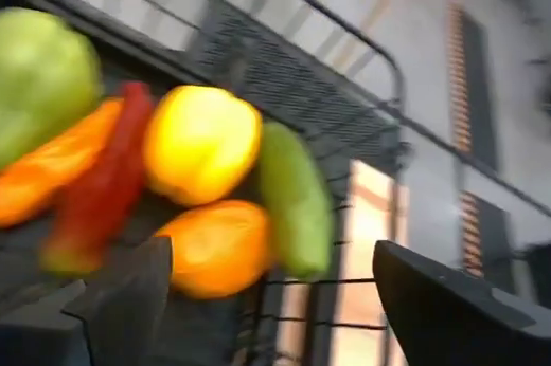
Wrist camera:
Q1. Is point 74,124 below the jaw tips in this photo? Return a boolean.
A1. False.

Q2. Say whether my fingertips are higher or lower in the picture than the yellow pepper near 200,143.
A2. Lower.

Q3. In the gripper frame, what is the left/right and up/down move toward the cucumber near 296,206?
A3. 2.1 centimeters right, 2.8 centimeters down.

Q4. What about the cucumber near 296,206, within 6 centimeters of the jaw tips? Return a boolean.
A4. False

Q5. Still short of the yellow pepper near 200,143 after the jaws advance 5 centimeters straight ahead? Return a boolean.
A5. True

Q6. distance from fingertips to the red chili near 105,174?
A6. 13.4 centimeters.

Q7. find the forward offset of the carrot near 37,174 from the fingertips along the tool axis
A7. 9.5 centimeters.

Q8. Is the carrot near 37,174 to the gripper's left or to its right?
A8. Left.

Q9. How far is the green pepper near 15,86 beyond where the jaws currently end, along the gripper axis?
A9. 10.1 centimeters.

